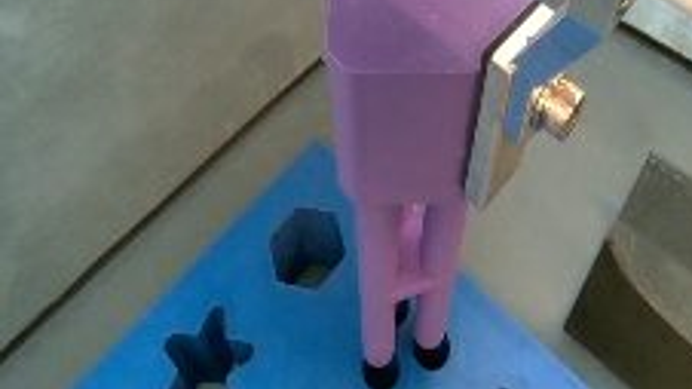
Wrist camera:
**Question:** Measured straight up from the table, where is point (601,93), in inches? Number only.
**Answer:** 0.0

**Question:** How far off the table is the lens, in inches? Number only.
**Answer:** 10.7

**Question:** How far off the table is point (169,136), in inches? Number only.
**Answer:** 1.3

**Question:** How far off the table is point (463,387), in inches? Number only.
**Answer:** 1.9

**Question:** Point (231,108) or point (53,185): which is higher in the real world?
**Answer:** point (53,185)

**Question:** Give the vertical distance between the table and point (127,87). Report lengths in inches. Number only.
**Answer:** 2.8

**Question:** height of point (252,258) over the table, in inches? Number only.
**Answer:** 1.9

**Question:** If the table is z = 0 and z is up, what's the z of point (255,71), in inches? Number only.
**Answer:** 1.0

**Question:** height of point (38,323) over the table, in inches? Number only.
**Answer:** 0.0

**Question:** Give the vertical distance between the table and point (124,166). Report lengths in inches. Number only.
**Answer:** 1.5

